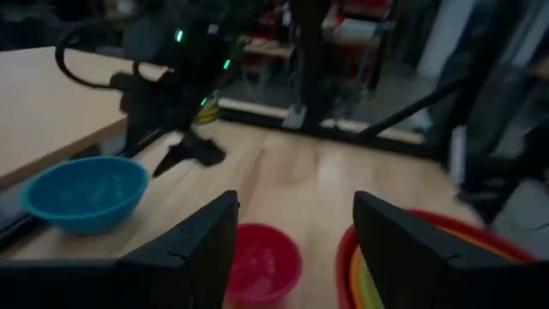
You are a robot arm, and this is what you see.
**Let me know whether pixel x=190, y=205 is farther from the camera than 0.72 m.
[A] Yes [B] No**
B

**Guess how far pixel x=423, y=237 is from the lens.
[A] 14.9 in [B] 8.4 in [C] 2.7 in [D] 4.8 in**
C

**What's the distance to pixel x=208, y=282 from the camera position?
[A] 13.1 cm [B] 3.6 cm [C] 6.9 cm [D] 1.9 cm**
C

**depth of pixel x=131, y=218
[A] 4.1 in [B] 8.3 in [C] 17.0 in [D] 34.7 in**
C

